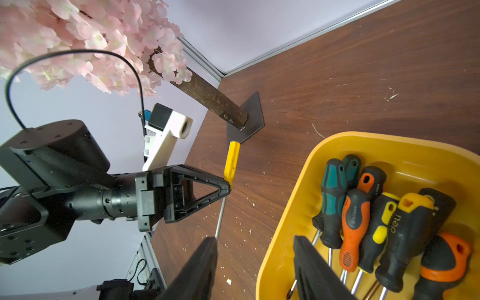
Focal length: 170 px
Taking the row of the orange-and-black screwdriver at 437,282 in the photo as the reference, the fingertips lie above it.
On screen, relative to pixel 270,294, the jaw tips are higher.
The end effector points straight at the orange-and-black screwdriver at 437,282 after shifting 16 cm right and 8 cm down.
